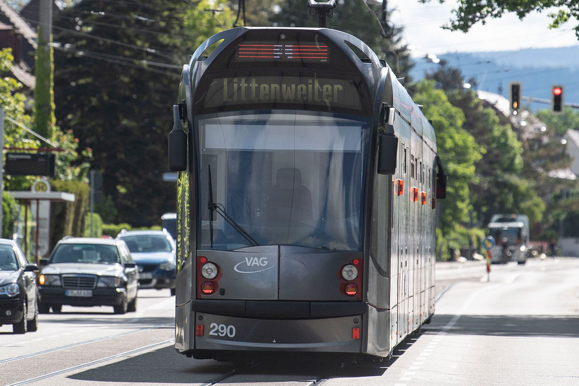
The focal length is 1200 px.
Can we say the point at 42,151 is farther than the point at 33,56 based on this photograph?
No

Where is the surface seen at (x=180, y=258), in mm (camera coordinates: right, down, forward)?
(-1073, 642, 11734)

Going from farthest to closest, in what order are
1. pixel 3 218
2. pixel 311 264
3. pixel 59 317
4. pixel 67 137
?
pixel 67 137
pixel 3 218
pixel 59 317
pixel 311 264

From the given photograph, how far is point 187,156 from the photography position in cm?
1163

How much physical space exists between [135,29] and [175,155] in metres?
42.3

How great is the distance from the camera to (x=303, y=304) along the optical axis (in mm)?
11273

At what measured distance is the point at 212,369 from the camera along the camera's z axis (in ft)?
41.7

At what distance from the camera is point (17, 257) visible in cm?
1930

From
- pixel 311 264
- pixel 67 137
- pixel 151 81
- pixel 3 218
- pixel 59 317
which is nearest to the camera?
pixel 311 264

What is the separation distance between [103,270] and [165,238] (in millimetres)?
9632

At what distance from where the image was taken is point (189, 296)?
1148 centimetres

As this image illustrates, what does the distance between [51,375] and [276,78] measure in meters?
3.74

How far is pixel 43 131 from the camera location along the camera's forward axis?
128 ft

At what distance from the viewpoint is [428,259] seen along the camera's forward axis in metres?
18.4

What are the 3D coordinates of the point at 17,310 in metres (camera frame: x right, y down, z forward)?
(-4.13, 1.79, 18.16)

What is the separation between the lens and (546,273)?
5941 centimetres

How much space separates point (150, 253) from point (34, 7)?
4431 centimetres

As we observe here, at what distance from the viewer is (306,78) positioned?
11.7 m

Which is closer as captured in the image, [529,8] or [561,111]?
[529,8]

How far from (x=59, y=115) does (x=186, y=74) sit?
42.2 meters

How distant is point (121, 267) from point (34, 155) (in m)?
8.83

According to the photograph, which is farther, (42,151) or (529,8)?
(42,151)

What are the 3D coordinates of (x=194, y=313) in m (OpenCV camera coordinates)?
(-0.91, 1.15, 11.43)
